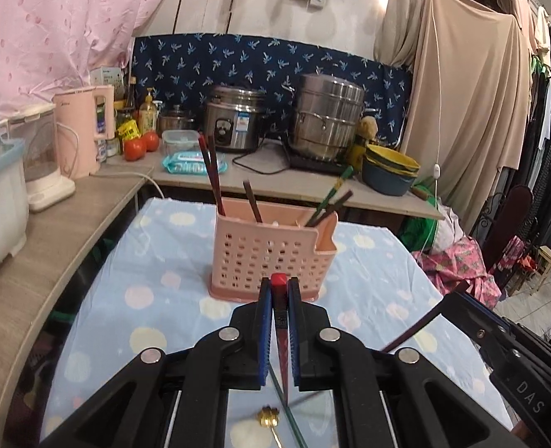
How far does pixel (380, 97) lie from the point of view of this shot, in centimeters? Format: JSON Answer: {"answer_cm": 111.4}
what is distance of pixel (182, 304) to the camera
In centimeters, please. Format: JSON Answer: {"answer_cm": 35.9}
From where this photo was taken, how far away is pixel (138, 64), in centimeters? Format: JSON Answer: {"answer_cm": 96.4}
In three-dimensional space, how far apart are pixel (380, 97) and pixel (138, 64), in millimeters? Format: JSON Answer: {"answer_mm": 1247}
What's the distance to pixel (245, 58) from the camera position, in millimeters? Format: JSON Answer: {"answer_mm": 1015}
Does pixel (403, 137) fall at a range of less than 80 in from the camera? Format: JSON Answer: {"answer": true}
